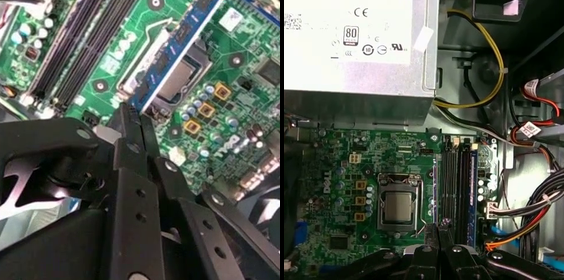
How far off is the spot at pixel [27, 91] from whoever took this picture? Use centimetres. Round it. 25 centimetres.
Camera-to-spot at pixel [47, 29] range? Use centimetres. Round it. 24 centimetres.
Report the depth value at the spot at pixel [16, 139]. Use centimetres. Round it. 9 centimetres.
Measure the straight-line distance from the spot at pixel [16, 139] to the spot at pixel [191, 275]. Use centimetres. Round it. 6 centimetres.
Is the spot at pixel [62, 245] more than 10 centimetres from where the picture was taken? Write 1 for yes and 0 for no. 0
From the spot at pixel [62, 245], how far is the spot at pixel [47, 29]? Use centimetres. Round it. 20 centimetres.
Between the spot at pixel [237, 69] and the spot at pixel [27, 91], how far is it? Use centimetres. Round it. 16 centimetres.
quick check: the spot at pixel [274, 205] or the spot at pixel [191, 275] closer to cam? The spot at pixel [191, 275].
